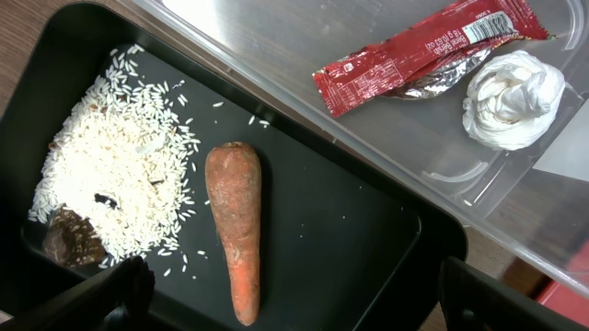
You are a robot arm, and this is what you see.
**Along the gripper's pointing direction, would the black tray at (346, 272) lie beyond a 16 cm advance?**
no

**Along the gripper's pointing direction, would the red snack wrapper lie beyond a 30 cm advance?**
no

**left/right distance from the fingertips to the red snack wrapper
Measure in cm. Positive means right.**
11

**how far is the black tray off the gripper centerline, left or right, in cm? Positive means right.**
4

**Would you say the end effector should go up or down, in its camera view, to point directly at the red snack wrapper?**
up

